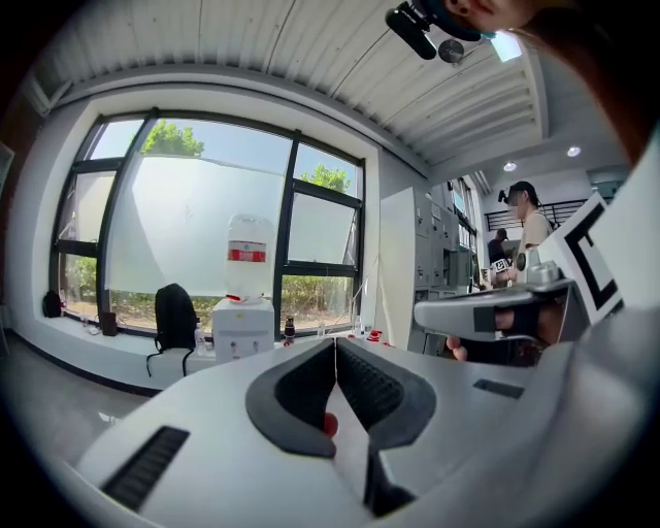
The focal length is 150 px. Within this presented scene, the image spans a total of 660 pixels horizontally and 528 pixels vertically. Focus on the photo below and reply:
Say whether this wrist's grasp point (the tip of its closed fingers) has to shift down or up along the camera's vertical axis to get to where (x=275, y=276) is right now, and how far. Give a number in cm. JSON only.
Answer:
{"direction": "down", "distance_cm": 7.7}

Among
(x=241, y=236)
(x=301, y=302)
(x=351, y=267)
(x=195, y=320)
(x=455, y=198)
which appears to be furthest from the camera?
(x=455, y=198)

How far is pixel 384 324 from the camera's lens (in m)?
1.40

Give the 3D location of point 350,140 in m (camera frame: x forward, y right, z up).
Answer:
(1.550, 0.219, 1.422)

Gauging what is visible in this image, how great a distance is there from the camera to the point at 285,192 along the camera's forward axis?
1371mm

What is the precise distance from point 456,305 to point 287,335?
139.3 centimetres

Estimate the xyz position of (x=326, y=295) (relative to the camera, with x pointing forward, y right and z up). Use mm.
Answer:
(1663, -53, -362)

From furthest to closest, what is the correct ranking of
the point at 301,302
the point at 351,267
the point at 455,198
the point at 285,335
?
the point at 455,198
the point at 351,267
the point at 301,302
the point at 285,335

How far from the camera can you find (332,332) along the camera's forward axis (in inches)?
63.54

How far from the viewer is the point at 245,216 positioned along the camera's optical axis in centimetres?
73.1

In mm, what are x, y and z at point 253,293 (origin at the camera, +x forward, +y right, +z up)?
(760, -410, -165)

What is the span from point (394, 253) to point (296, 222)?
0.98 meters

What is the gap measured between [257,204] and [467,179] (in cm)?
698.1

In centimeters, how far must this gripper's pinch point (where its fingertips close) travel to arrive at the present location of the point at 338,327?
172.4

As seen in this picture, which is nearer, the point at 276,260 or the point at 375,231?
the point at 276,260

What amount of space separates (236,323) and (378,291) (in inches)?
49.84

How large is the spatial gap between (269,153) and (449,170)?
2.52m

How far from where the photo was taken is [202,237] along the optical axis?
109.7cm

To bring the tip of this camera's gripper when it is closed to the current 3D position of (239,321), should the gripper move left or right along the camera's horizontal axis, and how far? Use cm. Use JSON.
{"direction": "left", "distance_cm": 44.0}

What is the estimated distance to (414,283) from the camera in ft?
3.88

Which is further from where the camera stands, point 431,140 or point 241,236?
point 431,140

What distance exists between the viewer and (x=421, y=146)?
1.76m

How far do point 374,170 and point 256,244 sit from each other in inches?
64.90

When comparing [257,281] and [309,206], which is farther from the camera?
[309,206]

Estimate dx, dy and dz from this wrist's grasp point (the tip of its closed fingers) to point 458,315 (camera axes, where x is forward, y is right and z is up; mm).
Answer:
(-14, 88, 13)

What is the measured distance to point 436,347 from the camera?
1.43 metres

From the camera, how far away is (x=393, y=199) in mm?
1423
